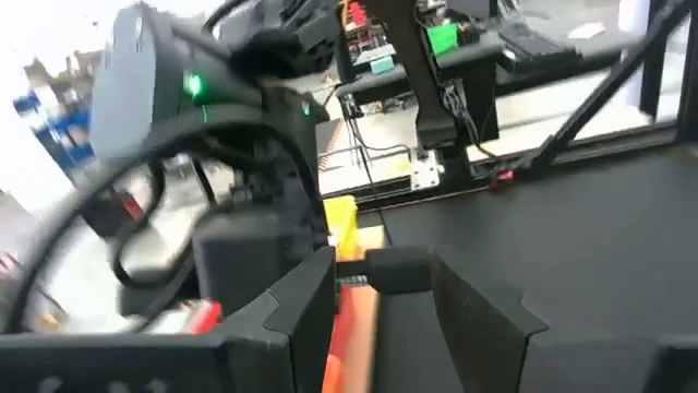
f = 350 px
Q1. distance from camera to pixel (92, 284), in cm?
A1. Estimated at 266.9 cm.

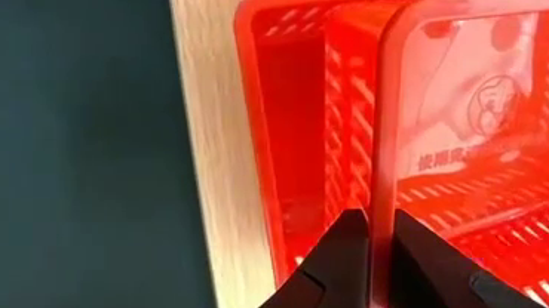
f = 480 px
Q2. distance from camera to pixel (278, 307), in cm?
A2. Estimated at 6.5 cm.

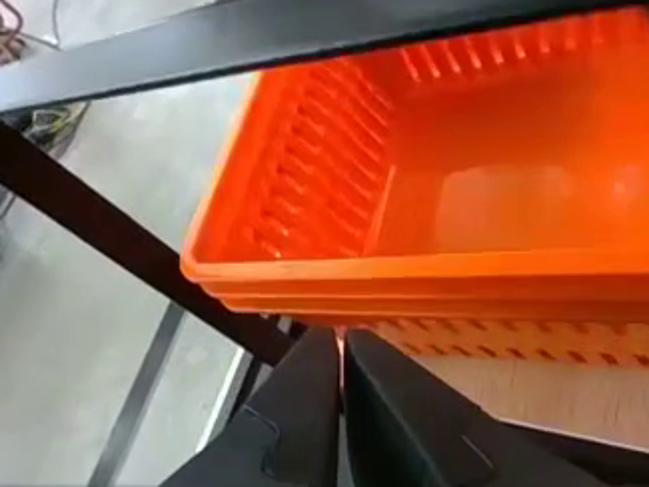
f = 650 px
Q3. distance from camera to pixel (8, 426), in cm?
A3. Estimated at 182.9 cm.

